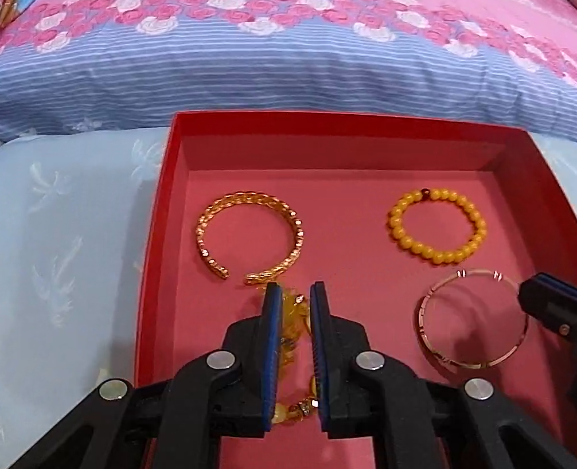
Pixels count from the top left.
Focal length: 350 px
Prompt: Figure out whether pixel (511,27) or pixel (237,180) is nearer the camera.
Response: Pixel (237,180).

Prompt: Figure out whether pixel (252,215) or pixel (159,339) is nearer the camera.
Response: Pixel (159,339).

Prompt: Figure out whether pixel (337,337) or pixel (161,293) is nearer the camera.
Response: Pixel (337,337).

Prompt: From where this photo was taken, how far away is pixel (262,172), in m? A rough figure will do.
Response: 0.22 m.

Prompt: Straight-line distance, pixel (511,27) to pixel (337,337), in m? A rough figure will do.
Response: 0.52 m.

